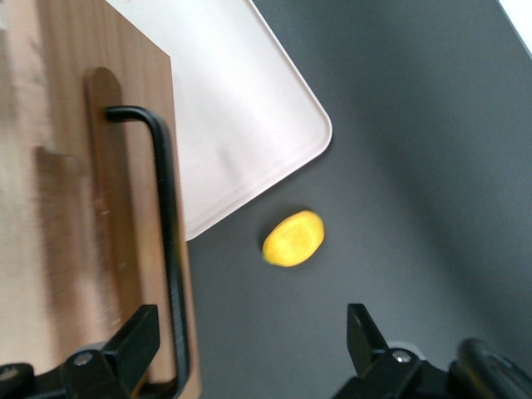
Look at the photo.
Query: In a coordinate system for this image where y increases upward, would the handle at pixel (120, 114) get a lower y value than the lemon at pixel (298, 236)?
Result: No.
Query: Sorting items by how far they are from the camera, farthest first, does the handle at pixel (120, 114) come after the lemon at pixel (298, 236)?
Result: Yes.
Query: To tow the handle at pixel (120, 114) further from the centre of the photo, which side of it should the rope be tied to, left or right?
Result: Left.
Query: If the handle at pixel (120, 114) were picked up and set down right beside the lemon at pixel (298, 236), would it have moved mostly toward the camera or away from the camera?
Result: Away from the camera.
